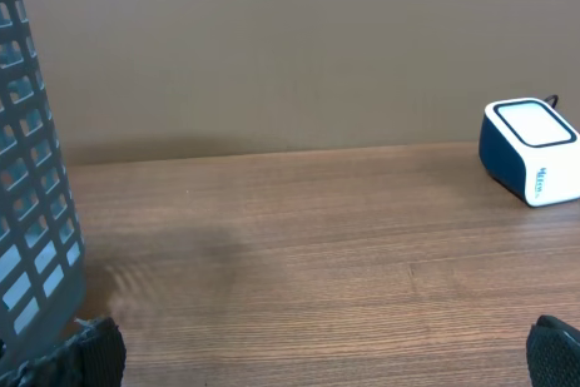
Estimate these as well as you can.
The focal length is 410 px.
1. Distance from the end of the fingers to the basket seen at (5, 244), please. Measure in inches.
9.9 in
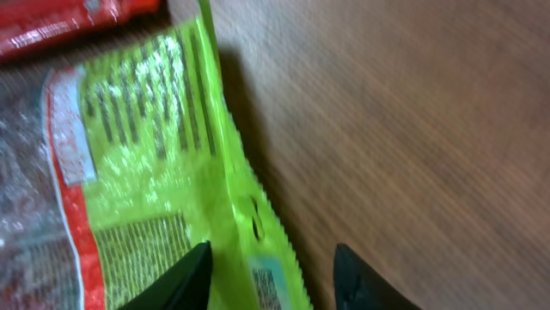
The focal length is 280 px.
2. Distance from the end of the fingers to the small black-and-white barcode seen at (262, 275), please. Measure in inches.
0.4 in
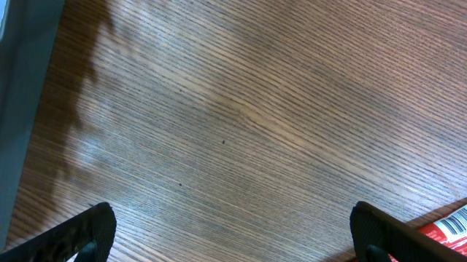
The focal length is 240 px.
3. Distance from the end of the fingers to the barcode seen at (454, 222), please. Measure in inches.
6.4 in
